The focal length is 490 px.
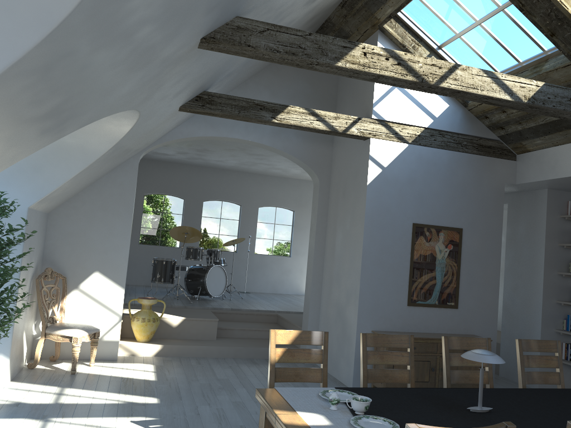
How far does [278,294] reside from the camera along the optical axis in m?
12.1

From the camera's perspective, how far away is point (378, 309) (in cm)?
609

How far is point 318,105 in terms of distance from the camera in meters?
7.36

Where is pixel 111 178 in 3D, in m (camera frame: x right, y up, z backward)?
(-2.28, 0.47, -6.49)

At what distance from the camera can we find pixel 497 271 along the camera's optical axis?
21.7 ft

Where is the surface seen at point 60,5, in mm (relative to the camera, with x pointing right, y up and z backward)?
(-922, 856, -2026)

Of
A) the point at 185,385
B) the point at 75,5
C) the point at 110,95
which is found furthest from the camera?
the point at 185,385

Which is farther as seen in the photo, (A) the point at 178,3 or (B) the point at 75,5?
(A) the point at 178,3

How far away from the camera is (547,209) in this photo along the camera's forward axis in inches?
271

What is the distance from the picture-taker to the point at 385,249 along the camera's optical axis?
20.2 ft

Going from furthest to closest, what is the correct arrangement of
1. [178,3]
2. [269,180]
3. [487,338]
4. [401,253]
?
[269,180]
[401,253]
[487,338]
[178,3]

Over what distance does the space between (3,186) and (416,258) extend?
4785 mm

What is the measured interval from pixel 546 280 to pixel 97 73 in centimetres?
638

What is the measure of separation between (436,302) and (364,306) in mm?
999

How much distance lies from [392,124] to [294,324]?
3434mm

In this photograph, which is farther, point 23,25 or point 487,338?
point 487,338

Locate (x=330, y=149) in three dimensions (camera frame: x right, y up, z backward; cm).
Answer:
(67, 97, -739)

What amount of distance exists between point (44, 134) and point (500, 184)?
5.65 metres

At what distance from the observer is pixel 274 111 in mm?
5853

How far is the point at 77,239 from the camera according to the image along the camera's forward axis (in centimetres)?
634

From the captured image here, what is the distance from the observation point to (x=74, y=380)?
5380mm

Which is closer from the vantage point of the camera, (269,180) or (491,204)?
(491,204)

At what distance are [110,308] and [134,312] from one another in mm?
1041
